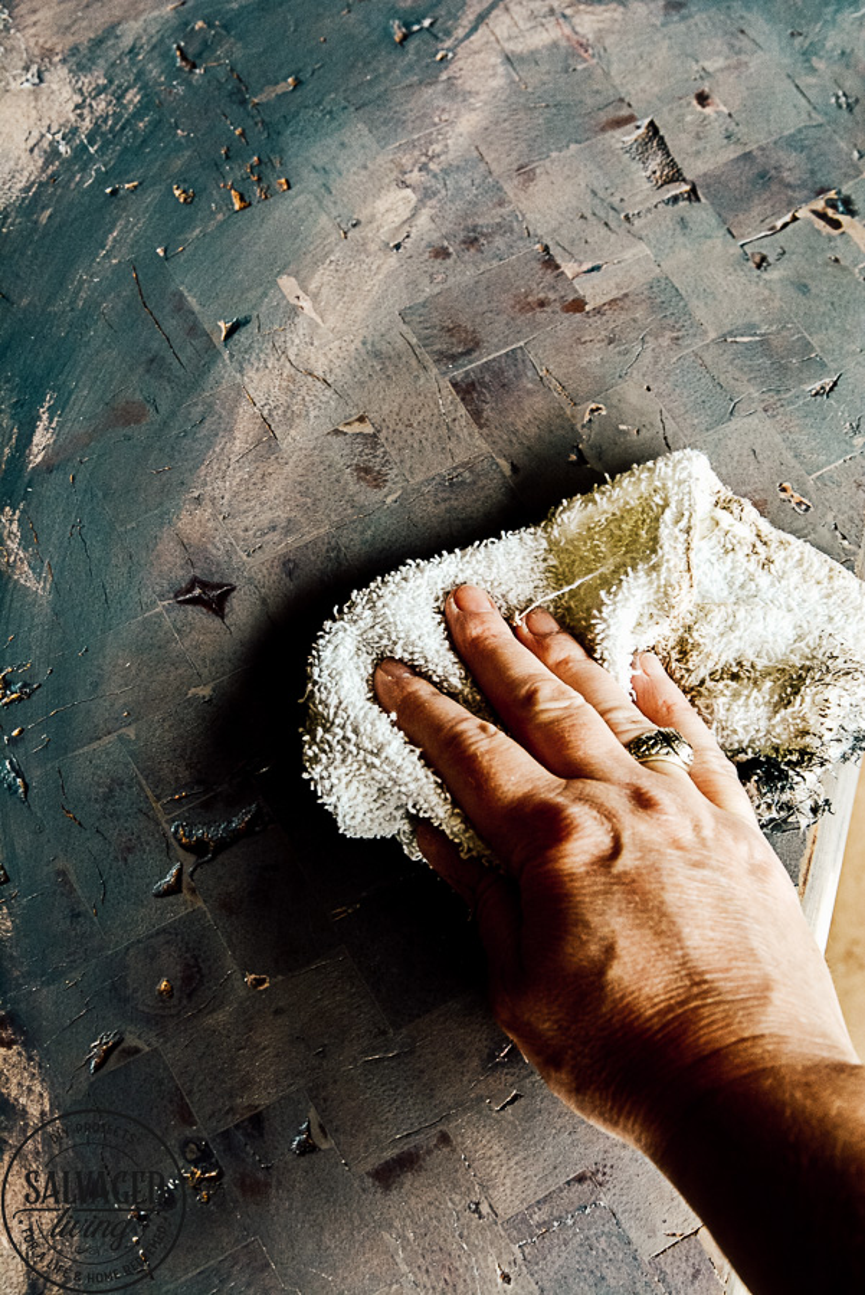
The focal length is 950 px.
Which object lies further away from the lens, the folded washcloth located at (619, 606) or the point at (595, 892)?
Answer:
folded washcloth located at (619, 606)
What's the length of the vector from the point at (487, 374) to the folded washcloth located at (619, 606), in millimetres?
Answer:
109
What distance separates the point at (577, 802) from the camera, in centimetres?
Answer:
26.3
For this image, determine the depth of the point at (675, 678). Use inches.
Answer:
12.6
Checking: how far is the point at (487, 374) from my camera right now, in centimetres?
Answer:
35.5
